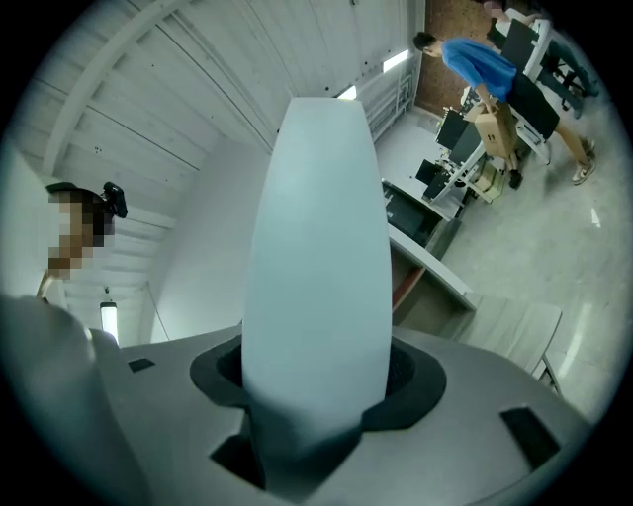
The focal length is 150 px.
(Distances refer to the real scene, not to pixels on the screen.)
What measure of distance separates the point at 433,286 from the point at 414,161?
3783 mm

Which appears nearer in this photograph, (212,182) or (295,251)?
(295,251)

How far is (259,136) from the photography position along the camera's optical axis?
4.793ft

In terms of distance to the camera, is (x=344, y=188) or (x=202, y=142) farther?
(x=202, y=142)

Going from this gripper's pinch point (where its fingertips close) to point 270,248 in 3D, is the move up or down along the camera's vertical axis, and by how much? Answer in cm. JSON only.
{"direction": "up", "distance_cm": 5.4}

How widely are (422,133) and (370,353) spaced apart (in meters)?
4.951

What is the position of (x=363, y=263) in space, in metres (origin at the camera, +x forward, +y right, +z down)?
(0.079, 0.025, 0.007)

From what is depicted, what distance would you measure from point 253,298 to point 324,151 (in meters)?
0.107

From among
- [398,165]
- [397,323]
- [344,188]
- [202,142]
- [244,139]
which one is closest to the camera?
[344,188]

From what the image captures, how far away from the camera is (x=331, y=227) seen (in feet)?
0.272

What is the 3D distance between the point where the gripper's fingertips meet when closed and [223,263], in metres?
0.978

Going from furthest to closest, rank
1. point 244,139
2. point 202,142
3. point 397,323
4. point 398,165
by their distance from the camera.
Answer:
point 398,165 > point 244,139 > point 202,142 > point 397,323

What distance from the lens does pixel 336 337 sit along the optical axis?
70mm

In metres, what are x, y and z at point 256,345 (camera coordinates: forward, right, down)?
(0.069, -0.032, 0.051)

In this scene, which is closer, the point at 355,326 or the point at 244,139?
the point at 355,326

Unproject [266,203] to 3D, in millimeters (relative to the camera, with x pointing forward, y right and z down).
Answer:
(84, -30, -28)

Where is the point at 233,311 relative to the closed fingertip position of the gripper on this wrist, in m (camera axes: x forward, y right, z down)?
(0.694, -0.499, 0.321)

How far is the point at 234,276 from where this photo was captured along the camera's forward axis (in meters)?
0.831

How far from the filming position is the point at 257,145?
1527 millimetres

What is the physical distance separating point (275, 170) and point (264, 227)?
42mm

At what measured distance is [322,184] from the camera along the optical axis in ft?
0.293

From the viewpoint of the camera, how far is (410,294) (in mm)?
557

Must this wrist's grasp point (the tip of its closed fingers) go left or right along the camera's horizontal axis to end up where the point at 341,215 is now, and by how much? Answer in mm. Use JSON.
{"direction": "right", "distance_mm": 21}

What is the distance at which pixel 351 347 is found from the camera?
0.070 m

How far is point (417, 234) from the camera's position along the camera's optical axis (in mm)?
2998

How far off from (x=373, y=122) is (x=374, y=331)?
4162 millimetres

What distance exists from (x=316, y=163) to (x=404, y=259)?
624mm
